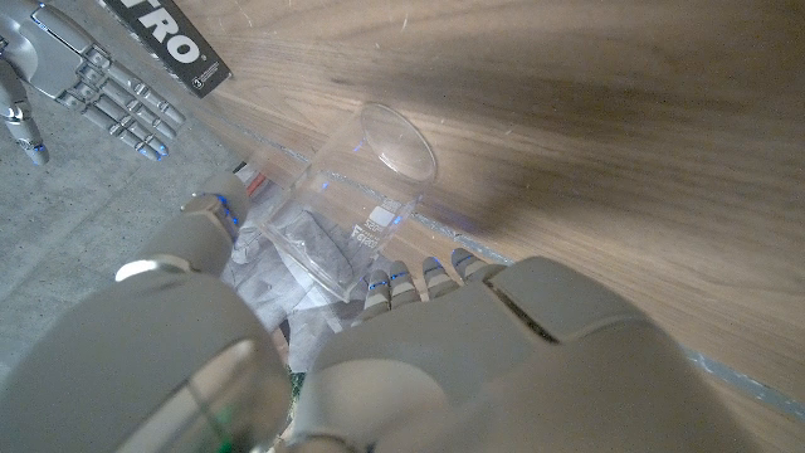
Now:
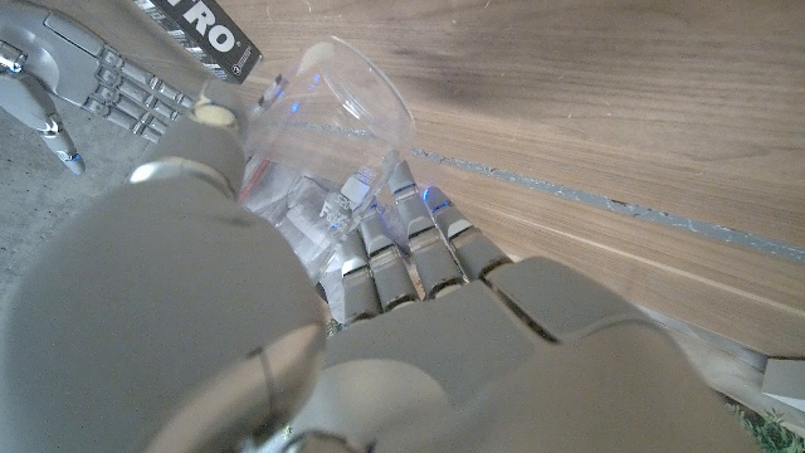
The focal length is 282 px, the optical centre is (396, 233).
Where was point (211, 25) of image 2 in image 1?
[173, 34]
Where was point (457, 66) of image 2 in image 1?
[393, 103]
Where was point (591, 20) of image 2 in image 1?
[532, 52]
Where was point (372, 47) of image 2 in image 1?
[312, 72]
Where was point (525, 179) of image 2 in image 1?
[492, 253]
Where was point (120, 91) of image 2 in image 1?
[102, 91]
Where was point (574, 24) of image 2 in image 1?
[510, 57]
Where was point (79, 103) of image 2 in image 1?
[54, 96]
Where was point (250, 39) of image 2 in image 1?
[220, 55]
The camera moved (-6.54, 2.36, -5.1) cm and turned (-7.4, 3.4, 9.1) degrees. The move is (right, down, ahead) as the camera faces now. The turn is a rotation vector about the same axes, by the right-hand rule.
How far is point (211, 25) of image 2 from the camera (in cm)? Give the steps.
Same point in image 1: (173, 34)
Lens distortion: small, but non-square pixels can throw off triangulation
Estimated depth ≈ 27.5 cm
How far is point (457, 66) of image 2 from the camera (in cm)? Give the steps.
Same point in image 1: (393, 103)
Lens distortion: small, but non-square pixels can throw off triangulation
Estimated depth ≈ 19.8 cm
